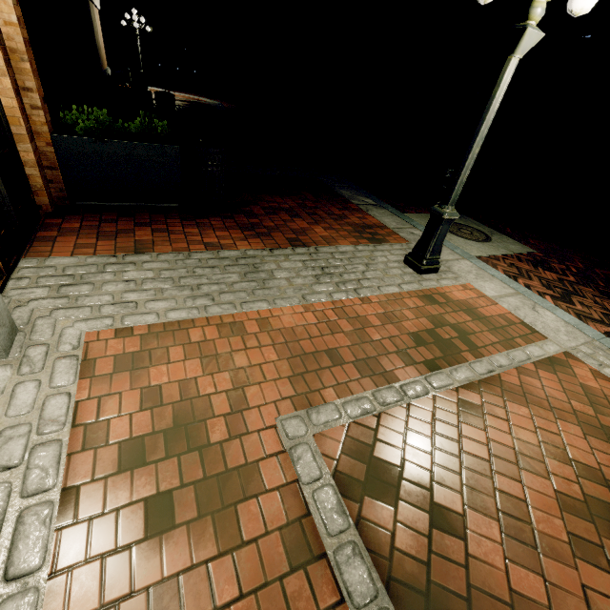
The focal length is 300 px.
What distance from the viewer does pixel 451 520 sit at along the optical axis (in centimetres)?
175

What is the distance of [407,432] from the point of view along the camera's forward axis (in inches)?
85.9

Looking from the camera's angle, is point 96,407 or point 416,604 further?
point 96,407

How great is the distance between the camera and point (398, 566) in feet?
5.06

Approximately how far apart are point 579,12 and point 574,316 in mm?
3477

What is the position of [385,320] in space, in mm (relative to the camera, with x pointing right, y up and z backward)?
(857, -167, -3244)

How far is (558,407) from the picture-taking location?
2627 millimetres

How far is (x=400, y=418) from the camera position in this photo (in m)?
2.26

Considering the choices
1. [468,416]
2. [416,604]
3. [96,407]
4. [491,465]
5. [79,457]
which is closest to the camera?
[416,604]

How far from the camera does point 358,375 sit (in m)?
2.54

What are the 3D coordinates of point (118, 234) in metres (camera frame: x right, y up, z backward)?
(-2.31, 0.87, -3.78)

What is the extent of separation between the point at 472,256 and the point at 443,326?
93.5 inches

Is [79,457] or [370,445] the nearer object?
[79,457]

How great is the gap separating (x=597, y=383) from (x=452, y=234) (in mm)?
3956

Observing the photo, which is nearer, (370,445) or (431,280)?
(370,445)

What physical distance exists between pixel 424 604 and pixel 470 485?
74cm

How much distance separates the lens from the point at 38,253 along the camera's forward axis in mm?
3193

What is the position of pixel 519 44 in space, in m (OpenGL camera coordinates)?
(2.04, 2.48, -2.90)

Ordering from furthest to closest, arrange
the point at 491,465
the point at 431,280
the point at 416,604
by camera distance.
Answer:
the point at 431,280 > the point at 491,465 > the point at 416,604

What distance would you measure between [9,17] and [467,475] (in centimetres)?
582

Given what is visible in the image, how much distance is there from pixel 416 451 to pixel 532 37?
386 cm

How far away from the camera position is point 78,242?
3.48 m

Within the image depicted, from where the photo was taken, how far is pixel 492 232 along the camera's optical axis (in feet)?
22.6
